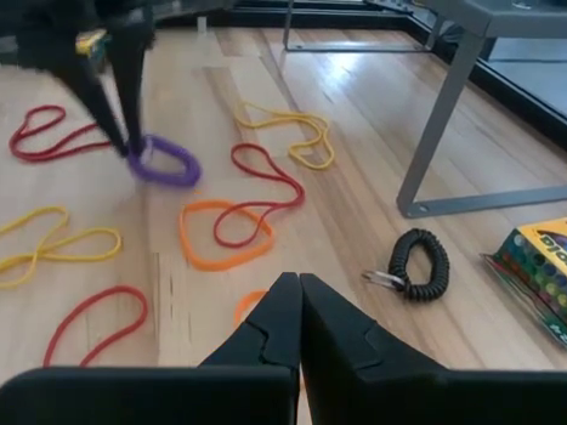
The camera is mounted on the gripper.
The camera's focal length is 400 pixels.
Prompt: open gripper how much for the black coil at x=427, y=292? Roughly is fine. Reply in plain English.
Response: The real width of the black coil at x=427, y=292 is roughly 3cm.

Prompt: How far is the grey metal stand at x=441, y=207 located from the black coil at x=427, y=292? Roughly is fine. Reply in plain English.
Response: The grey metal stand at x=441, y=207 and the black coil at x=427, y=292 sit about 9cm from each other.

Prompt: From the camera, how far is the grey metal stand at x=441, y=207? Roughly is fine. Reply in plain English.
Response: Seen from the camera, the grey metal stand at x=441, y=207 lies at a depth of 29cm.

Prompt: Find the distance between the black coil at x=427, y=292 and the camera. Roughly is fine. Reply in plain English.
Response: The scene depth at the black coil at x=427, y=292 is 22cm.

